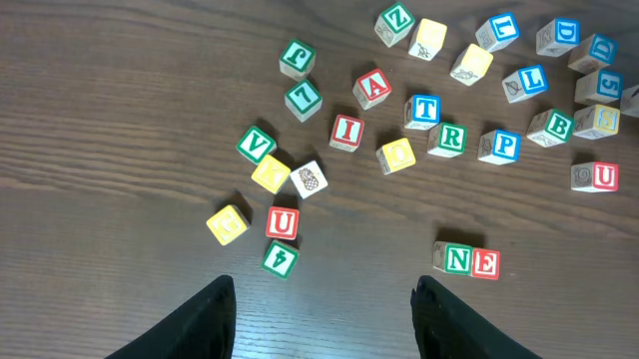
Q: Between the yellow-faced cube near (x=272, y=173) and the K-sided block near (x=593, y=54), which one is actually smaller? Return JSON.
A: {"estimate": "yellow-faced cube"}
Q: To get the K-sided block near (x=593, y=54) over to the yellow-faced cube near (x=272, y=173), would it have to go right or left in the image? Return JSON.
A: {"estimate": "left"}
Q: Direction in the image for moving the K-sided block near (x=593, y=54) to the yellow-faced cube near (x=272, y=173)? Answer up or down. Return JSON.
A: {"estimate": "down"}
